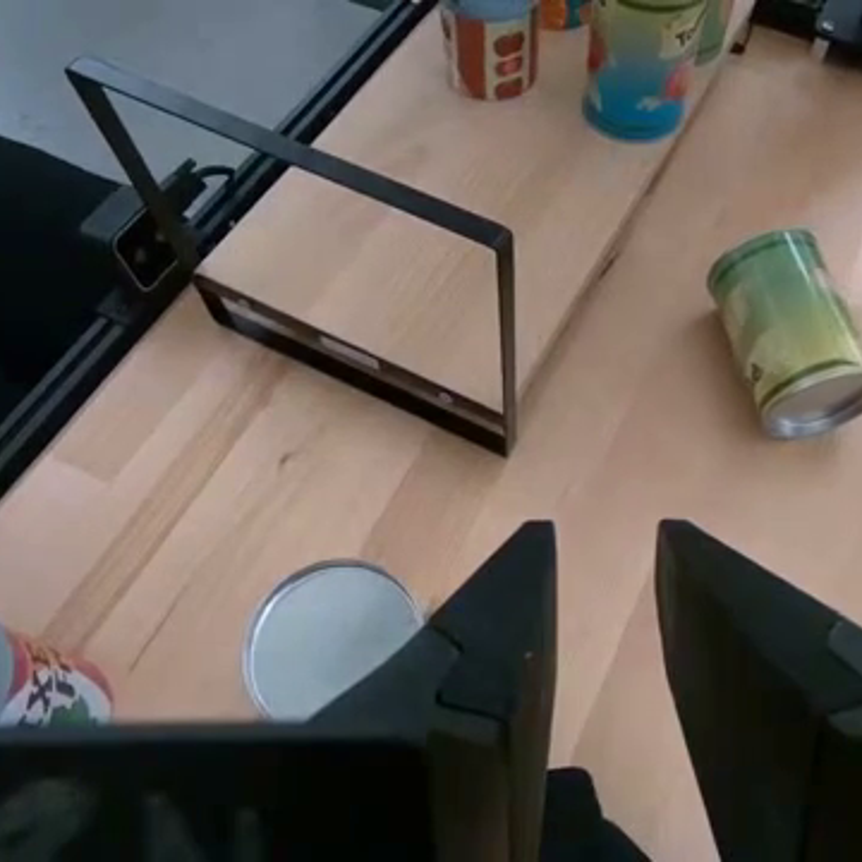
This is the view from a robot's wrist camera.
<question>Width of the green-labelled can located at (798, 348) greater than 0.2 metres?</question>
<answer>no</answer>
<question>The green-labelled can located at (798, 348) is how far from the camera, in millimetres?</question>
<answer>about 397 millimetres</answer>
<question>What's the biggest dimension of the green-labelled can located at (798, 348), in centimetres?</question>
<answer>about 11.4 centimetres</answer>
